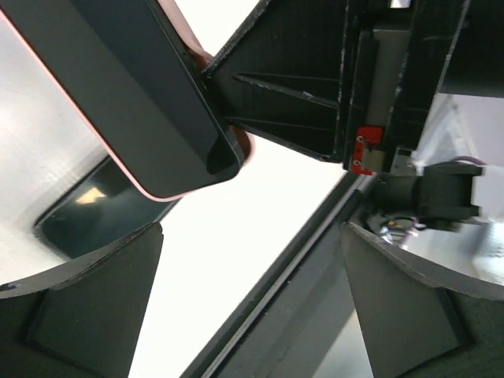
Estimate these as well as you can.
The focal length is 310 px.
The distance from the fingertips to the phone @ (114,54) is 10 cm.
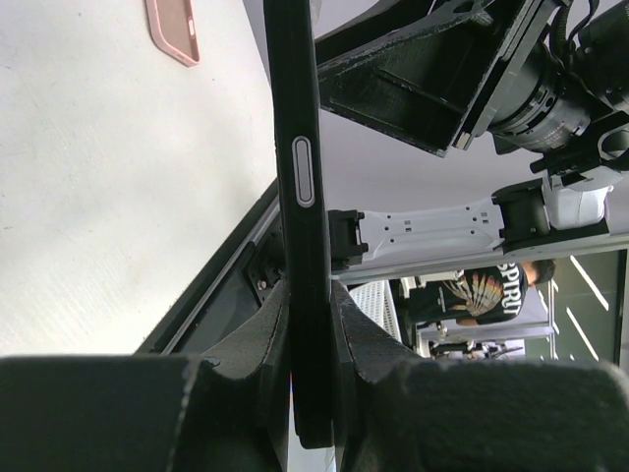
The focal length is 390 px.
The distance from the fingertips to the pink case @ (171,20) is 43 cm.
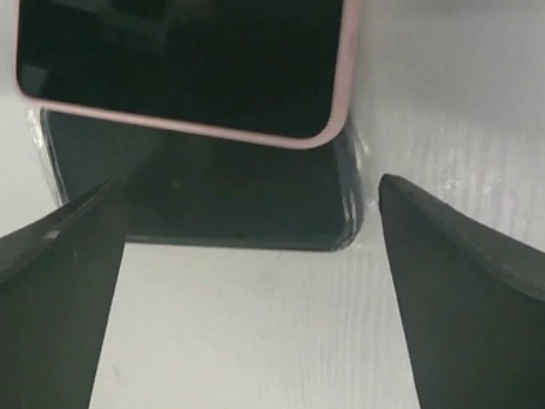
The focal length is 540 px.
The distance from the fingertips to the pink phone case @ (353,2) is 8 cm.
